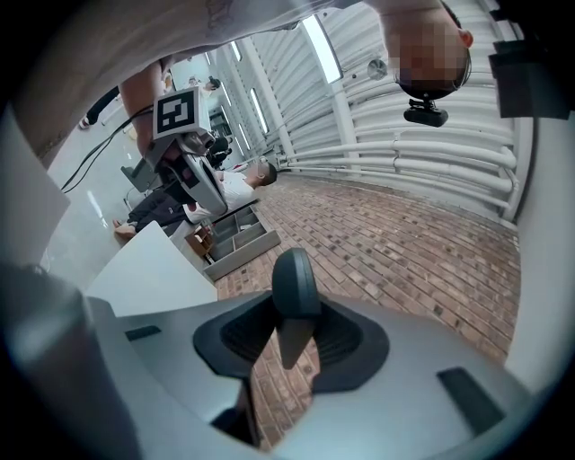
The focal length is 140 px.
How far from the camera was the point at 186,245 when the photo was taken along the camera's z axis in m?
0.802

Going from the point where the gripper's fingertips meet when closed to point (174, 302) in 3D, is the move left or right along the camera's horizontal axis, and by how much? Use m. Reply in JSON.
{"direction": "left", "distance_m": 0.488}

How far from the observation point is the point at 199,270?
80.1cm

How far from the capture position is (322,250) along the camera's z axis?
85.6cm

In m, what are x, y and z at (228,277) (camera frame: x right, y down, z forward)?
(-0.466, 0.373, 0.935)

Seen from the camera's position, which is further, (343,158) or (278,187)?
(278,187)

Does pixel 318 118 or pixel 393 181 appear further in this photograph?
pixel 318 118

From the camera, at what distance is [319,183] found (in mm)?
1955

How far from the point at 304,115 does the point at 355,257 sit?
277.4 cm

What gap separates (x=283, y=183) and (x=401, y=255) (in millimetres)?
2428

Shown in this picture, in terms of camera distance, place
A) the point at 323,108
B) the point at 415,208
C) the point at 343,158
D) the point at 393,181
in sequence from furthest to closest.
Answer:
the point at 323,108 → the point at 343,158 → the point at 393,181 → the point at 415,208

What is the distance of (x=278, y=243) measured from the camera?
1.058 m

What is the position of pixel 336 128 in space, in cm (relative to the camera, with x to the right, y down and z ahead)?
(71.2, -154.1, 179.3)

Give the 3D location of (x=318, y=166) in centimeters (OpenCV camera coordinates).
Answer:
(45.9, -101.0, 211.9)

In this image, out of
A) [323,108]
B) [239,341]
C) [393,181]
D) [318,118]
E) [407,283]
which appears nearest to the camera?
[239,341]

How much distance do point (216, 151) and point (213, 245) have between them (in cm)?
381.2

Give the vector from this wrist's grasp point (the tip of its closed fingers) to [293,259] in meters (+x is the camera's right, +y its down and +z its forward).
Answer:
(0.009, -0.030, -0.010)

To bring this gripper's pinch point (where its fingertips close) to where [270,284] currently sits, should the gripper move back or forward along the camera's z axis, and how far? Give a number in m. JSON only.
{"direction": "forward", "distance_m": 0.660}

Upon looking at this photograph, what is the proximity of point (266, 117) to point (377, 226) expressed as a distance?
4333mm

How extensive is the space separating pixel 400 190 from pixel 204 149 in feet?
5.112

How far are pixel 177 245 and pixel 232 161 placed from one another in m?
6.373

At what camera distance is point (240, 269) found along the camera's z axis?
96.8cm

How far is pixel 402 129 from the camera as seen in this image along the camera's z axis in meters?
1.002

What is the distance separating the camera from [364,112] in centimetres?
125.2

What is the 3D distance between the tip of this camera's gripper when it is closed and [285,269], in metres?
0.026

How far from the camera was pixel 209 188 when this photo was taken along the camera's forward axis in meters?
0.182

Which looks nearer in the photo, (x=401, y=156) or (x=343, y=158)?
(x=401, y=156)
